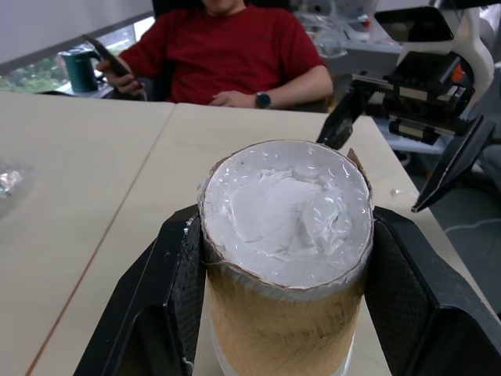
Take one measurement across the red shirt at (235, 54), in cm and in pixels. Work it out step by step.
Real size ≈ 55.4 cm
Endpoints: (126, 61), (315, 49)
Size in pixels = √((315 - 126)² + (61 - 49)²) = 189 px
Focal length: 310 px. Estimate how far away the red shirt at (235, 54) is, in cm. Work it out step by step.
Distance = focal length × real size / size in pixels = 310 × 55.4 / 189 = 90.9 cm
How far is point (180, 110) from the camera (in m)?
0.58
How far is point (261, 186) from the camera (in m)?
0.10
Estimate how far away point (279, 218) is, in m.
0.09
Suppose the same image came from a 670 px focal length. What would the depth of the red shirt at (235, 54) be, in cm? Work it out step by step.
Distance = focal length × real size / size in pixels = 670 × 55.4 / 189 = 196.4 cm
